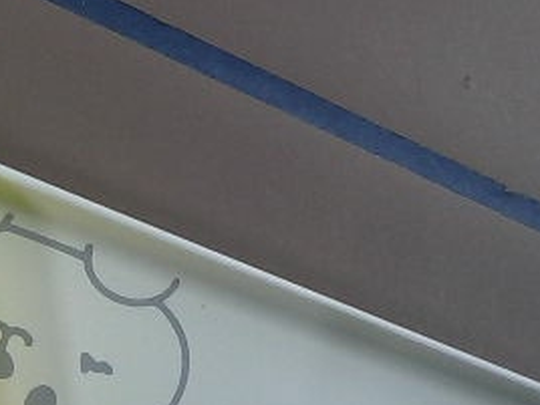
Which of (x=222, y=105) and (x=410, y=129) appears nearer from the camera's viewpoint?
(x=222, y=105)

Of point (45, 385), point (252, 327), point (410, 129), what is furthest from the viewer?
point (410, 129)

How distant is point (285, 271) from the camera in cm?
30.6

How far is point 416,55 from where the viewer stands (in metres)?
0.323

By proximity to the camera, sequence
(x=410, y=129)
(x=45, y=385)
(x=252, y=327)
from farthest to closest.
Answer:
(x=410, y=129) → (x=252, y=327) → (x=45, y=385)

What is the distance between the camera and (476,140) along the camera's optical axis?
1.084 feet

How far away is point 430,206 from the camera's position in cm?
32.4

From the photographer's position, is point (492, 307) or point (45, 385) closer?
point (45, 385)

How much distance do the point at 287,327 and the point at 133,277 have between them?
0.174ft

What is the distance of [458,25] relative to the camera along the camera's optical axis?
0.328 m

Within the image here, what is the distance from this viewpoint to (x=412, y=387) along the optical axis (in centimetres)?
32.0

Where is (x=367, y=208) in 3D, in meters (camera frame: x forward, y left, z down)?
(0.316, -0.033, 0.002)

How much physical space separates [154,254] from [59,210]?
0.032 meters

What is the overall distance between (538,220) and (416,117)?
0.060m

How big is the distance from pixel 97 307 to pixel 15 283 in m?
0.026

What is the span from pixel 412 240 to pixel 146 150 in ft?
0.317

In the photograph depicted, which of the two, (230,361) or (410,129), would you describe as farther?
(410,129)

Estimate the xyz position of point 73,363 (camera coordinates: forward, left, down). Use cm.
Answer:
(28.2, 5.9, 4.8)

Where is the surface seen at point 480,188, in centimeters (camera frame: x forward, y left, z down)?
(33.1, -7.3, -0.5)

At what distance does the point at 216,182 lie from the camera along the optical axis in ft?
0.980

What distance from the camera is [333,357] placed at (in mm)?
310

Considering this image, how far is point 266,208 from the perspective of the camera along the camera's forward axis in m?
0.304

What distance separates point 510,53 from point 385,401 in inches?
5.11
